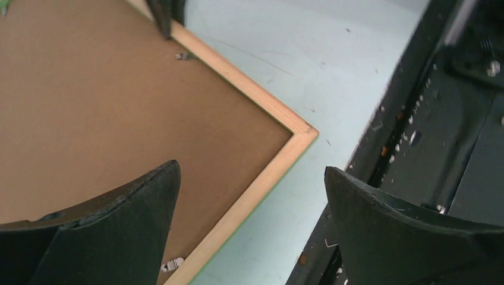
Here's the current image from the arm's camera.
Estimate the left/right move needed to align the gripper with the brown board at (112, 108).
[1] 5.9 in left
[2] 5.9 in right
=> 1
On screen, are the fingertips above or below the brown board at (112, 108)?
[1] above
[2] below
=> 2
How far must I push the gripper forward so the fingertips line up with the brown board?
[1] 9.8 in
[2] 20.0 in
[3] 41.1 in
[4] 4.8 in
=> 4
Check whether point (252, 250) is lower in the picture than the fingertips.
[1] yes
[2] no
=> 1
